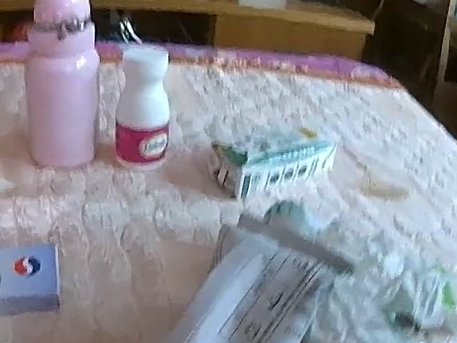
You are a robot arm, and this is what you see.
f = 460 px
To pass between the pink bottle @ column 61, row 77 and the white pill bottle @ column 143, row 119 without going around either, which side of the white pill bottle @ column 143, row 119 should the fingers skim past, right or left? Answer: left
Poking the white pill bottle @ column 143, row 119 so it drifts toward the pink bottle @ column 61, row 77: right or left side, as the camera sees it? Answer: right
